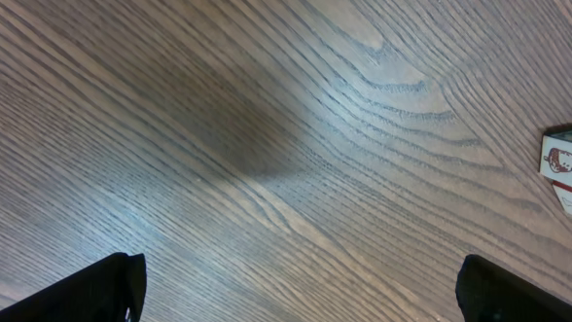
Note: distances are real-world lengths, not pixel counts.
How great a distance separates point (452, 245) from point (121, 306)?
0.24 m

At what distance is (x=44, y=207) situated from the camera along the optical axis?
20.8 centimetres

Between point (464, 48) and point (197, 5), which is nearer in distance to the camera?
point (197, 5)

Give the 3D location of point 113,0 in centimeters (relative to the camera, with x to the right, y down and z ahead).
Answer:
(-9.8, -9.1, 17.8)

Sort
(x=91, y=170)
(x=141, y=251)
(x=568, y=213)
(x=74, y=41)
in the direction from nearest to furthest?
(x=74, y=41) < (x=91, y=170) < (x=141, y=251) < (x=568, y=213)

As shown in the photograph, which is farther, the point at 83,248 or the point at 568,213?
the point at 568,213

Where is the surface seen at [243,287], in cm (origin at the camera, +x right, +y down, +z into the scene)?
(-3.2, 9.7, 24.1)

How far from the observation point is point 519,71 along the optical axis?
8.41 inches

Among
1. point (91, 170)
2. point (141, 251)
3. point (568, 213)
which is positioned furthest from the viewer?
point (568, 213)

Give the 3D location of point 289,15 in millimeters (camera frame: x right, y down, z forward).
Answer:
(2, -88, 190)

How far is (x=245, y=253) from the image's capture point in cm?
23.3

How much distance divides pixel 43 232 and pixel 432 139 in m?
0.28

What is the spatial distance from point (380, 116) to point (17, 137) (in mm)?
231

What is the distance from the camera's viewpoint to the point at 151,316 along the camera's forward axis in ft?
0.79

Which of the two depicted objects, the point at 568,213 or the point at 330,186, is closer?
the point at 330,186

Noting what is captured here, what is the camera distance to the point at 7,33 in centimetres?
17.7

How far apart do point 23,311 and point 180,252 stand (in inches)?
6.61

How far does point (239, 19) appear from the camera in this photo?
18.8cm

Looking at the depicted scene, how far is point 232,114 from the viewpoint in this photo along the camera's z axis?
0.20 metres

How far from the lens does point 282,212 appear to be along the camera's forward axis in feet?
0.74

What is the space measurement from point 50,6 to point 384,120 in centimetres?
21.1

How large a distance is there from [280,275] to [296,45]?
16.7cm

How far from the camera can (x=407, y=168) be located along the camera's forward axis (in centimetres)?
22.7
